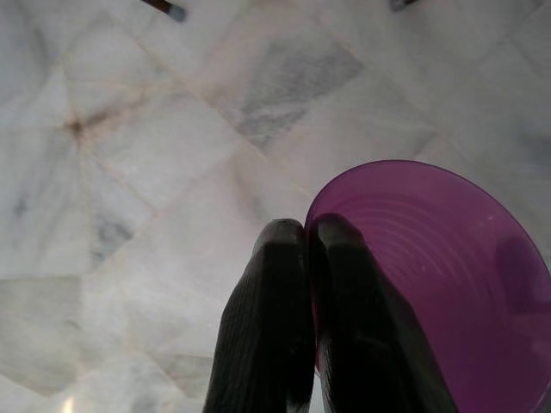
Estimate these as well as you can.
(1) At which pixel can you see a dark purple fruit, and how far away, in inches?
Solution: This photo doesn't show any dark purple fruit.
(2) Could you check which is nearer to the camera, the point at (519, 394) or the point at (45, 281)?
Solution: the point at (519, 394)
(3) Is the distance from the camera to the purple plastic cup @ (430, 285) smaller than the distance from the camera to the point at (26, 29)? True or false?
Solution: true
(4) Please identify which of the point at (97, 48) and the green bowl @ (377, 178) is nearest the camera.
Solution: This photo doesn't show any green bowl.
